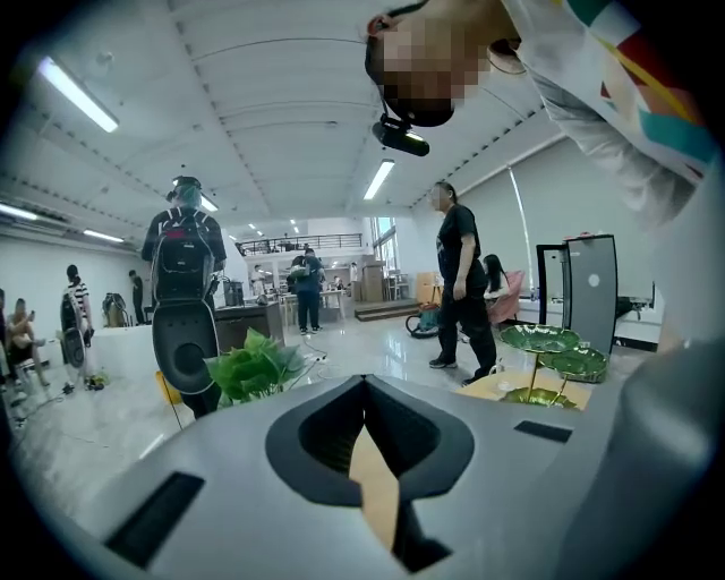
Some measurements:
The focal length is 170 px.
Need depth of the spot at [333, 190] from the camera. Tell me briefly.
About 3.30 m.
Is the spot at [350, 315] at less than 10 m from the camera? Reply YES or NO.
YES
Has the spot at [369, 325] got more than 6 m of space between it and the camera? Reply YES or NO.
NO
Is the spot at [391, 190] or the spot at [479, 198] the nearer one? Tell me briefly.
Going with the spot at [479, 198].
